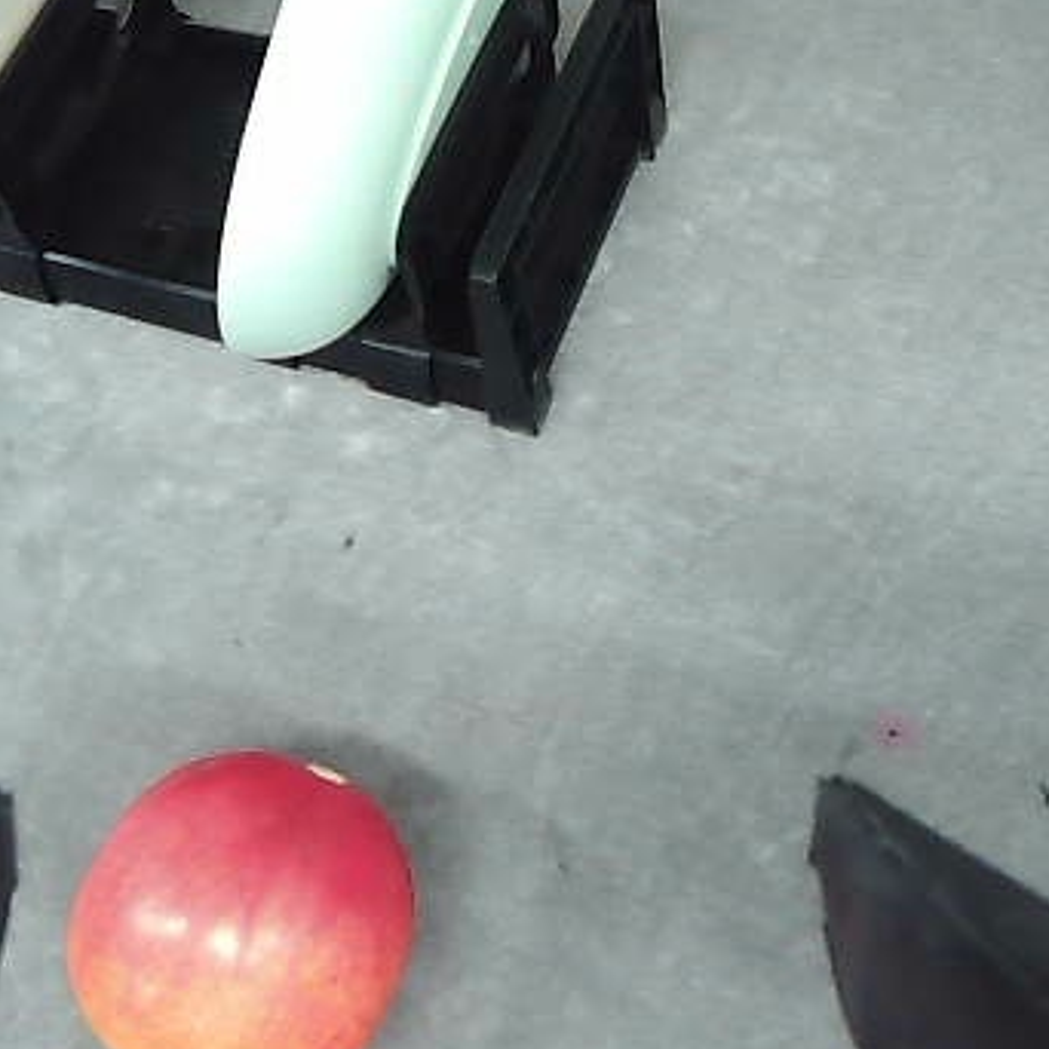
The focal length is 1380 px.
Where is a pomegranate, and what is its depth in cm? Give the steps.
Position in the image: (243, 927)
Endpoints: (69, 977), (416, 886)
Size in the image = sqrt((416 - 69)**2 + (977 - 886)**2) = 359 px
Actual size ~ 8.1 cm
Distance from the camera = focal length * actual size / size in the image = 1380 * 8.1 / 359 = 31.1 cm
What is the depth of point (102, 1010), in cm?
30.9
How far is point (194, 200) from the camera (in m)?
0.48
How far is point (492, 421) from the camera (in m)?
0.42
